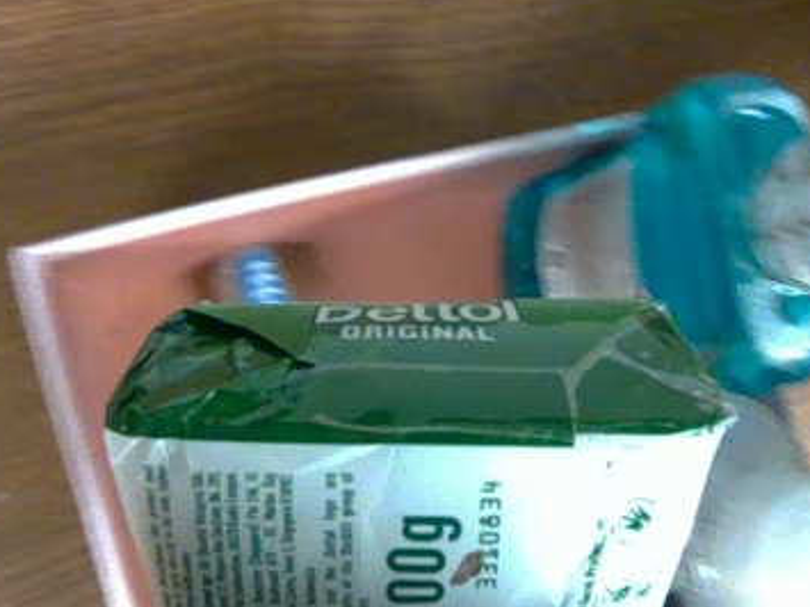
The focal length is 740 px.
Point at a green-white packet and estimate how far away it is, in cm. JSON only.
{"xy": [409, 471], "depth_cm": 6.1}
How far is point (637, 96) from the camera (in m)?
0.313
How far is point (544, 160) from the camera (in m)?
0.299
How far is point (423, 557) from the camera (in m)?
0.064
